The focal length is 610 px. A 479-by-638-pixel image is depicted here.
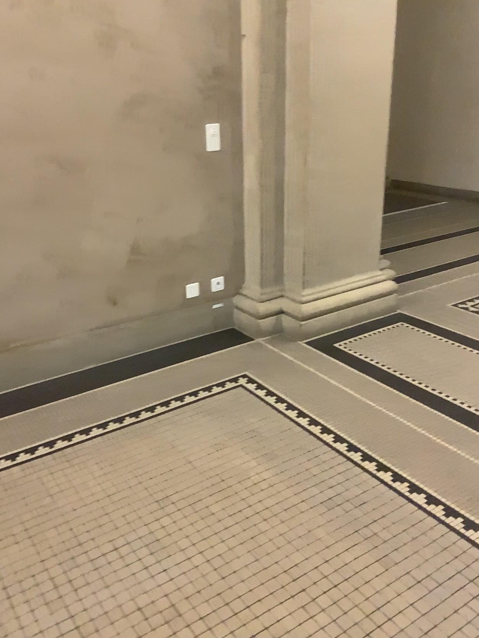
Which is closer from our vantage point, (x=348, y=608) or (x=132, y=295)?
(x=348, y=608)

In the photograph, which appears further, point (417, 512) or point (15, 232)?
point (15, 232)

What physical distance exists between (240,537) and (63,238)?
5.69 feet

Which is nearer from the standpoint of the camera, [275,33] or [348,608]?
[348,608]

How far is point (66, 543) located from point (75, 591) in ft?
0.71

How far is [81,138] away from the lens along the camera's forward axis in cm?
292

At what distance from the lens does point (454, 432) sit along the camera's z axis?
2650 millimetres

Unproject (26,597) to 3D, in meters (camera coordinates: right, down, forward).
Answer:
(-0.64, 0.84, 1.85)

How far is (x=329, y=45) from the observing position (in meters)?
3.17

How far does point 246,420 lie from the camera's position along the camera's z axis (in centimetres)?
277

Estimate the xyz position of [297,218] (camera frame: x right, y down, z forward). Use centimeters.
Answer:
(33, -57, 341)

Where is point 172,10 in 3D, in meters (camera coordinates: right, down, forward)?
(-0.34, -1.55, 2.97)

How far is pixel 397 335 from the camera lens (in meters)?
3.61

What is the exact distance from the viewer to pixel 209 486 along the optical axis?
233 cm

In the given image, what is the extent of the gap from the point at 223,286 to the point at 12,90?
162 centimetres

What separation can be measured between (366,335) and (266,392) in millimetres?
899

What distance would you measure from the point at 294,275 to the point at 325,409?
3.20 ft

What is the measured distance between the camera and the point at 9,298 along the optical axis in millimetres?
2960

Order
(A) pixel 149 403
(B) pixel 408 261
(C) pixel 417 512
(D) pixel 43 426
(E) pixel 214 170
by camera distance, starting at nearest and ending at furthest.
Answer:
1. (C) pixel 417 512
2. (D) pixel 43 426
3. (A) pixel 149 403
4. (E) pixel 214 170
5. (B) pixel 408 261

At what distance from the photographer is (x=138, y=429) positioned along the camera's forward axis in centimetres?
271

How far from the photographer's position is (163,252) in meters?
3.39

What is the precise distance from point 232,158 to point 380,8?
45.2 inches

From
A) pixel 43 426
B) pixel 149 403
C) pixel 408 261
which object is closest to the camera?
pixel 43 426
